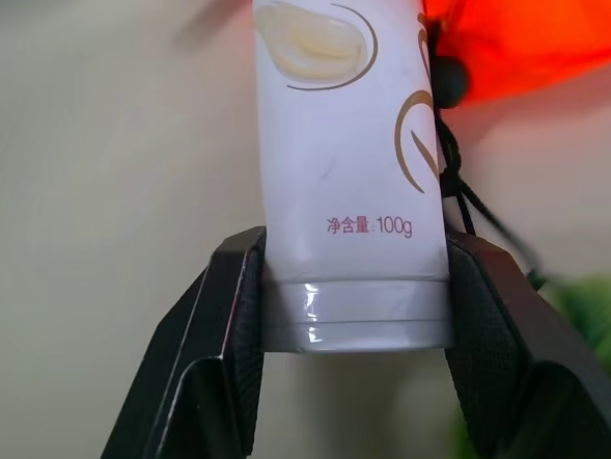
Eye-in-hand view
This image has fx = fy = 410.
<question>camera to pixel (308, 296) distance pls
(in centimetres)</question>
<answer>around 7.8 centimetres</answer>
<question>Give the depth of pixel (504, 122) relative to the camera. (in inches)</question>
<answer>around 4.9 inches</answer>
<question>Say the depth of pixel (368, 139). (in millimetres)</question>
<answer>around 86 millimetres</answer>
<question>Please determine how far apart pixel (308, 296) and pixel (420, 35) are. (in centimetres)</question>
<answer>around 7.0 centimetres</answer>
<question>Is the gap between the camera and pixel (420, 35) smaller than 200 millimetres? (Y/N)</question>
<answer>Y</answer>
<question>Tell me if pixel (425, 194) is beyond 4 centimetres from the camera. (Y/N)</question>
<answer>Y</answer>
